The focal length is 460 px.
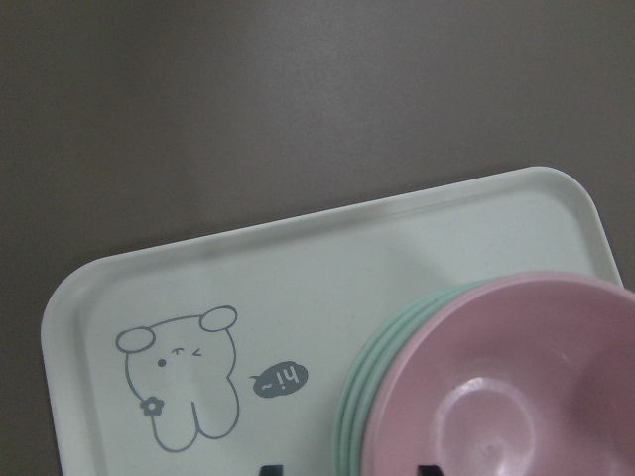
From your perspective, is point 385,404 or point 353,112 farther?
point 353,112

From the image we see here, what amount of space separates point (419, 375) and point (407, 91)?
0.554ft

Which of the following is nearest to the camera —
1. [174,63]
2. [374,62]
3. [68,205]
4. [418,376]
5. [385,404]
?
[385,404]

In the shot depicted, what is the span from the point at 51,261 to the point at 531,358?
0.797 ft

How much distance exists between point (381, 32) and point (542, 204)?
0.14 meters

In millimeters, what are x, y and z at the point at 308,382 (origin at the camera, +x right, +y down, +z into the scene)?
(-5, 73, 239)

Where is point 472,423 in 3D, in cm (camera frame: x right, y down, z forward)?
(7.7, 9.1, 23.0)

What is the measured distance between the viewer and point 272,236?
0.25 m

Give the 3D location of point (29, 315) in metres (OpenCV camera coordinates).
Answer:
(-0.141, 0.037, 0.225)

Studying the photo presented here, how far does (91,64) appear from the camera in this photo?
0.25m

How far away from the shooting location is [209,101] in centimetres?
26.1

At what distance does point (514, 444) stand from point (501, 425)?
0.45 inches

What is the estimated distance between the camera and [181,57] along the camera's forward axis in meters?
0.26

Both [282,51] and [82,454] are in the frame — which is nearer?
[82,454]

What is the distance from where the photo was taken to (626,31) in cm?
32.1

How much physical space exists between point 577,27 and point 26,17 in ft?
1.13

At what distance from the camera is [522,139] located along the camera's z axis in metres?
0.29

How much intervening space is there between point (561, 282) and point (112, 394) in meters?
0.21

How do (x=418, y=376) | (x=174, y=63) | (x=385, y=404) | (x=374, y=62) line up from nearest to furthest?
(x=385, y=404)
(x=418, y=376)
(x=174, y=63)
(x=374, y=62)

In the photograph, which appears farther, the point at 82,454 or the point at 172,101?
the point at 172,101

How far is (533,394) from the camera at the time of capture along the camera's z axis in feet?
0.76

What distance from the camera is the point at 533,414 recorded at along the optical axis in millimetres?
233

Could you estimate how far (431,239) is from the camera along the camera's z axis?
0.27 meters
